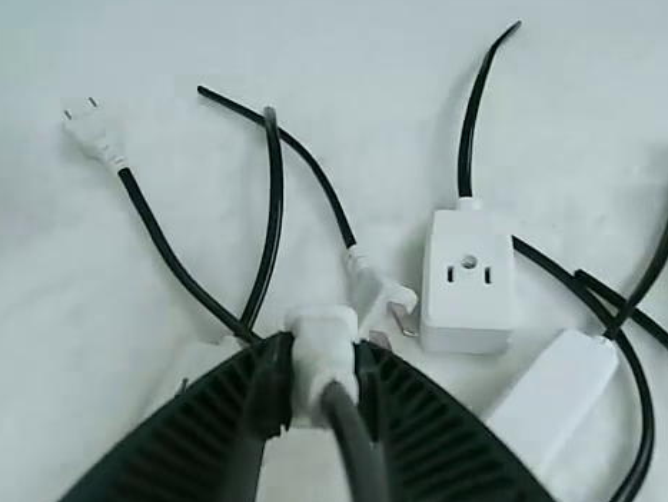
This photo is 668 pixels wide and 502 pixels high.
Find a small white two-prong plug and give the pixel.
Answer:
(315, 329)

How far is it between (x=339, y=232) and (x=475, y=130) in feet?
0.254

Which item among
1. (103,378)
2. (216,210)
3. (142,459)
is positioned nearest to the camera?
(142,459)

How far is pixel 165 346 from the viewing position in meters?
0.233

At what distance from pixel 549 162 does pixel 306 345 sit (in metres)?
0.176

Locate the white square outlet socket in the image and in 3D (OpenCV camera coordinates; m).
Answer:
(468, 279), at (0.045, 0.010, 0.216)

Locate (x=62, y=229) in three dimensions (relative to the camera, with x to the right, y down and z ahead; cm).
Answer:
(-11.5, -0.9, 27.4)

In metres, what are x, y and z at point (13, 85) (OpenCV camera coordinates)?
(-0.170, -0.088, 0.344)

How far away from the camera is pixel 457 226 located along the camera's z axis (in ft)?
0.755

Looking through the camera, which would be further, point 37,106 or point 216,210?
point 37,106

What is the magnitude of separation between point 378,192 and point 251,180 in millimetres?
56

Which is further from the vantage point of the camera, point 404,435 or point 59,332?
point 59,332

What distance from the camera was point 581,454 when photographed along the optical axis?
0.641 feet

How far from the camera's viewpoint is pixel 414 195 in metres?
0.263

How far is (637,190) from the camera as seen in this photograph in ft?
0.826

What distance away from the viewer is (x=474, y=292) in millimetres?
214

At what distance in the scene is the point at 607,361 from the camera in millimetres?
190

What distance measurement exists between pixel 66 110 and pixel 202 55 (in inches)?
2.92

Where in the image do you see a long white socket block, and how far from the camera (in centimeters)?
(548, 392), 18.7 centimeters

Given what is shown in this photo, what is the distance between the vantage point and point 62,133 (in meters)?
0.315
